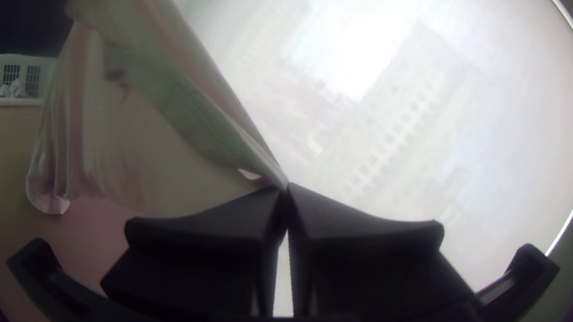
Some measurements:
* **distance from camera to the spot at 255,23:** 51.4 centimetres.
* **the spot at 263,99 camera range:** 58.4 centimetres.
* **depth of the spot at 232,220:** 5.3 centimetres.
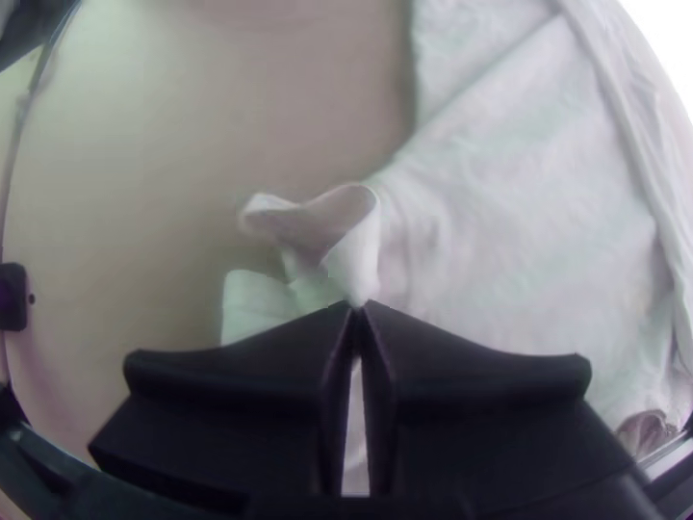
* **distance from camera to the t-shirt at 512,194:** 16.4 centimetres.
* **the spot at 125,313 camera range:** 14.9 centimetres.
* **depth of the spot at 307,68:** 18.1 centimetres.
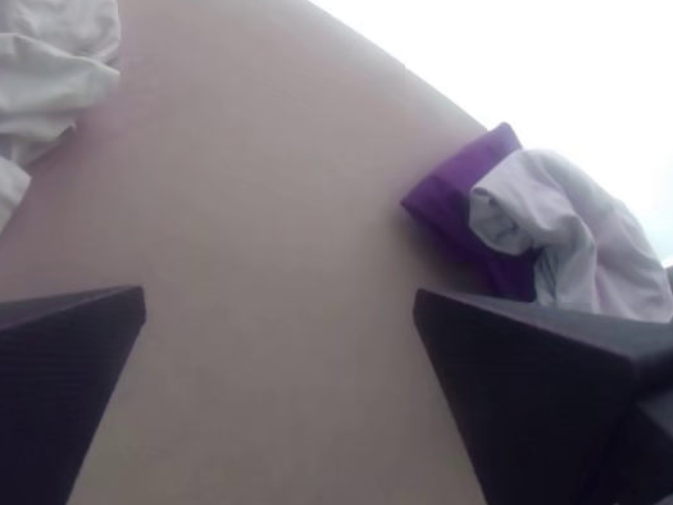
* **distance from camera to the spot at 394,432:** 36.3 centimetres.
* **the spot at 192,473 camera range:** 29.4 centimetres.
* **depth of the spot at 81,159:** 31.9 centimetres.
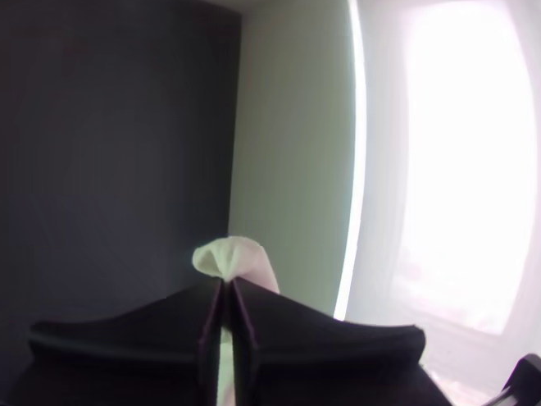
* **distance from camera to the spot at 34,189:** 66.3 centimetres.
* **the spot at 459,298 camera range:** 49.1 centimetres.
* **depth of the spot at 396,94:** 61.2 centimetres.
